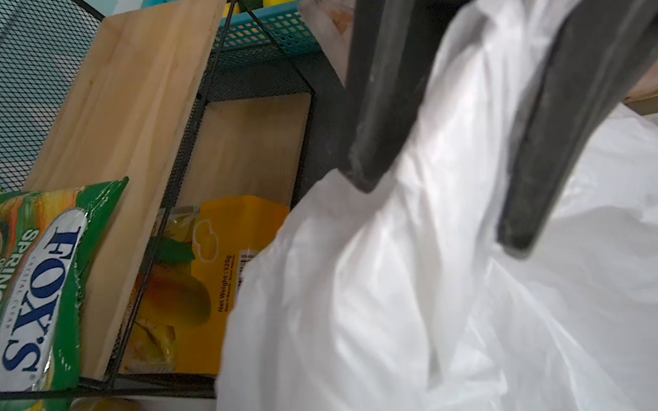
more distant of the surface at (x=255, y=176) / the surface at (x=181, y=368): surface at (x=255, y=176)
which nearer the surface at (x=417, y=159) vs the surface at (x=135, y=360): surface at (x=417, y=159)
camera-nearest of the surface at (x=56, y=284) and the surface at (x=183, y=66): surface at (x=56, y=284)
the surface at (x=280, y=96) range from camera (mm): 493
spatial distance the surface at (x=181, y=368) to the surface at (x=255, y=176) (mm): 189
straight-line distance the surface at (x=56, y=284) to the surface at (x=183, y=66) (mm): 167
